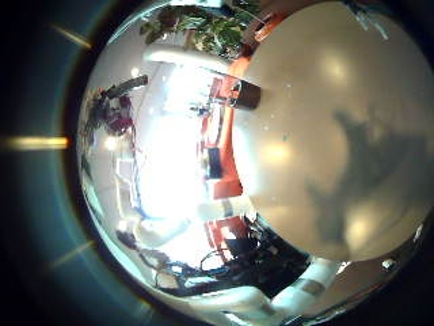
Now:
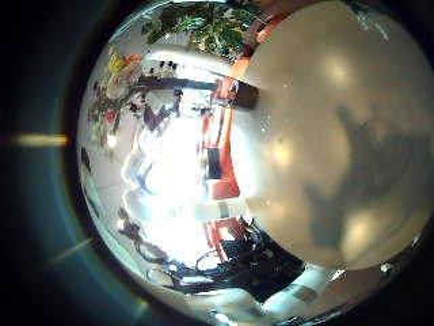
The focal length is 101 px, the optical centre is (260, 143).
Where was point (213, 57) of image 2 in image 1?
[212, 57]
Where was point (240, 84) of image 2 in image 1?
[243, 84]
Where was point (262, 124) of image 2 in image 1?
[265, 123]
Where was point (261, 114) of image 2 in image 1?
[263, 113]
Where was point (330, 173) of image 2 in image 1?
[332, 169]
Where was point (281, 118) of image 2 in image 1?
[283, 117]
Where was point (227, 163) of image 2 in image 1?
[227, 162]
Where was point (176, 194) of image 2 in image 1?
[177, 195]
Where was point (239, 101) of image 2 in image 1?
[242, 100]
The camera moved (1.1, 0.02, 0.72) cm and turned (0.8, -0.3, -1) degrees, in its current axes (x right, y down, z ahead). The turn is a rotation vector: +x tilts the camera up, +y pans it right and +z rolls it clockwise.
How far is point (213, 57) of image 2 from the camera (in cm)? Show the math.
In image 1: (212, 57)
Lens distortion: too large to triangulate
Depth ~ 204.3 cm
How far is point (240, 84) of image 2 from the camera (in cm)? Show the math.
In image 1: (243, 84)
Lens distortion: too large to triangulate
Depth ~ 32.7 cm
